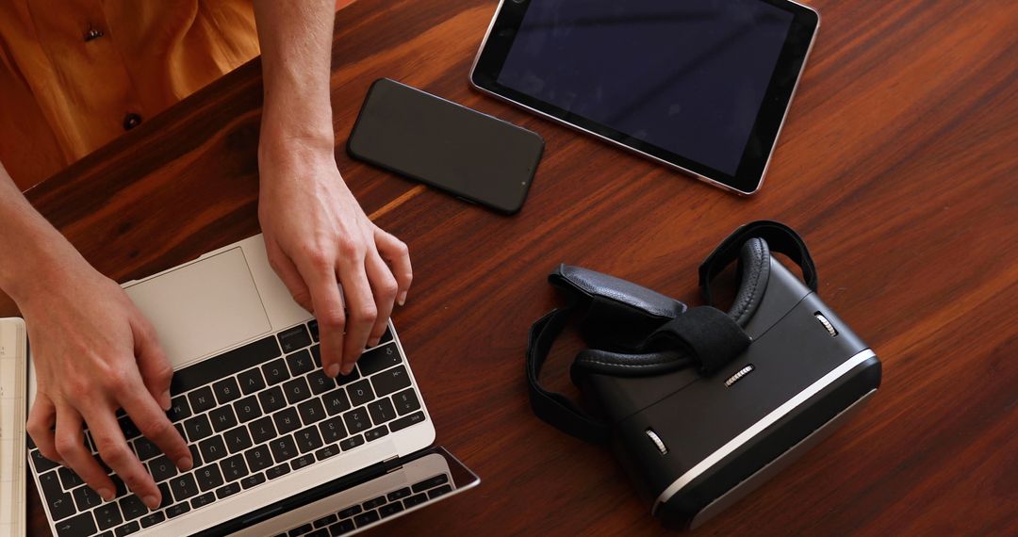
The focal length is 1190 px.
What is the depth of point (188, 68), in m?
1.062
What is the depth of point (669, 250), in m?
0.945
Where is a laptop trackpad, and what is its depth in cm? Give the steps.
Pixel: (203, 306)
Opposite edges: (147, 317), (259, 296)
Size in pixels = √((259 - 147)² + (317 - 296)²) = 114 px
Actual size ≈ 8.5 cm
Distance = focal length · actual size / size in pixels = 1190 · 8.5 / 114 = 88.7 cm
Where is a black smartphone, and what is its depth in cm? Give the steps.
Pixel: (446, 145)
Opposite edges: (360, 115), (532, 176)
Size in pixels = √((532 - 360)² + (176 - 115)²) = 182 px
Actual size ≈ 14.4 cm
Distance = focal length · actual size / size in pixels = 1190 · 14.4 / 182 = 94.2 cm
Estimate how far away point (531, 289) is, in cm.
93.0
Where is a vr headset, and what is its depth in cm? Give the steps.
Pixel: (707, 373)
Opposite edges: (533, 398), (872, 352)
Size in pixels = √((872 - 533)² + (398 - 352)²) = 342 px
Actual size ≈ 24.6 cm
Distance = focal length · actual size / size in pixels = 1190 · 24.6 / 342 = 85.6 cm
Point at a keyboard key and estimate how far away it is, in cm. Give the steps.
Pixel: (225, 365)
Opposite edges: (170, 385), (278, 345)
Size in pixels = √((278 - 170)² + (385 - 345)²) = 115 px
Actual size ≈ 8.5 cm
Distance = focal length · actual size / size in pixels = 1190 · 8.5 / 115 = 88.0 cm
